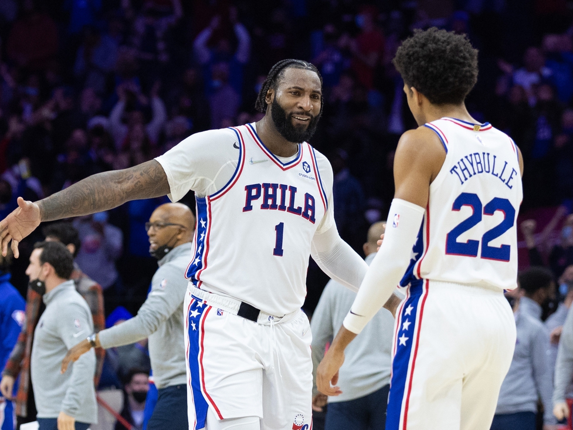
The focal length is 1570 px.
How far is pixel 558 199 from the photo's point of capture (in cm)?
2396

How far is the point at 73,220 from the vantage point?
23.7 m

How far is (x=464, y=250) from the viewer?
252 inches

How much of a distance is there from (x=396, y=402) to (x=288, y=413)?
1.39 meters

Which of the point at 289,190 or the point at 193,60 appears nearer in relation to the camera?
the point at 289,190

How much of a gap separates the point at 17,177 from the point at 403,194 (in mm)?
19472

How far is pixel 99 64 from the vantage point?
95.7ft

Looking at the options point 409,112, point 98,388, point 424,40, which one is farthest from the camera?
point 409,112

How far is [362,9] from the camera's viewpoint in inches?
1153

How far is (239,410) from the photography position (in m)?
7.10

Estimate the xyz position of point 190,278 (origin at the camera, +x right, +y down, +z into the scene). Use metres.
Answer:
(-0.49, 0.32, 7.95)

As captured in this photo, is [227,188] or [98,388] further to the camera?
[98,388]

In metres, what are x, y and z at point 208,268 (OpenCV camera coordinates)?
(-0.38, 0.26, 7.65)

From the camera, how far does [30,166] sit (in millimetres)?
25304

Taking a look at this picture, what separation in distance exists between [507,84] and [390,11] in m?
4.50

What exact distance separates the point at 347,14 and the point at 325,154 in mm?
5818

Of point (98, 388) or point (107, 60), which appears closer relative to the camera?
point (98, 388)

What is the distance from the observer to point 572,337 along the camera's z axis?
1498 cm

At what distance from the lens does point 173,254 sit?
11.8 meters

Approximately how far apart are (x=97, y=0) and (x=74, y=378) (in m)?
20.2

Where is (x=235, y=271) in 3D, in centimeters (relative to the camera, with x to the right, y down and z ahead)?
(-25, 27, 756)

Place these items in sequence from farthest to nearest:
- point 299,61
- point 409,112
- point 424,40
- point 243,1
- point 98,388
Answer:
point 243,1 > point 409,112 > point 98,388 > point 299,61 > point 424,40

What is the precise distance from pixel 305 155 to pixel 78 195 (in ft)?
5.69
